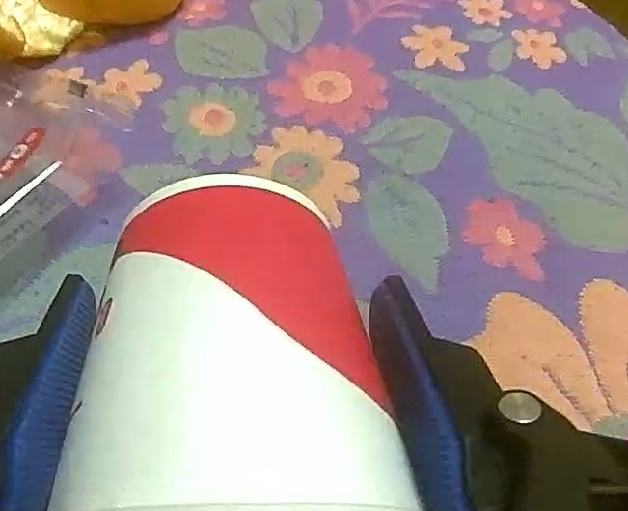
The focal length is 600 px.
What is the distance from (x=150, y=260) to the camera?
0.368 ft

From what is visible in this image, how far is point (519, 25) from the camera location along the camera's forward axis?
0.249 metres

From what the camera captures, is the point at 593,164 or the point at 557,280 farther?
the point at 593,164

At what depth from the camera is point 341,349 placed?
98 mm

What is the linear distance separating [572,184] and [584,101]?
0.162ft

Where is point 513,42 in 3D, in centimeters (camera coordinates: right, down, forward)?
(9.1, -9.0, 24.1)

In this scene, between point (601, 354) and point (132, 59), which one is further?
point (132, 59)

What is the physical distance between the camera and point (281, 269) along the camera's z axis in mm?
108

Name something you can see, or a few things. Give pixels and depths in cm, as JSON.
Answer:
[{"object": "upturned red-and-white paper cup", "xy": [229, 371], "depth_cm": 8.7}, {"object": "floral purple cloth", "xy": [576, 140], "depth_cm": 20.6}]

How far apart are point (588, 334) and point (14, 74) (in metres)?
0.239

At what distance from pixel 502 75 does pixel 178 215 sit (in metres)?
0.164

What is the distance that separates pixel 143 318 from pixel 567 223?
14.2 centimetres

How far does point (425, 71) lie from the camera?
228mm

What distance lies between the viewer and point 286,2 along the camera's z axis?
25.7 centimetres

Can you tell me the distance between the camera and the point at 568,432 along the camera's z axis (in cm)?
7.7

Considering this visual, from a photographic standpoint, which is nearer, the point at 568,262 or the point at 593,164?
the point at 568,262

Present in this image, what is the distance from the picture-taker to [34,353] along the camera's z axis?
0.089m

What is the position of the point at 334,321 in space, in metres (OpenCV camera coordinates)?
(0.004, 0.011, 0.104)
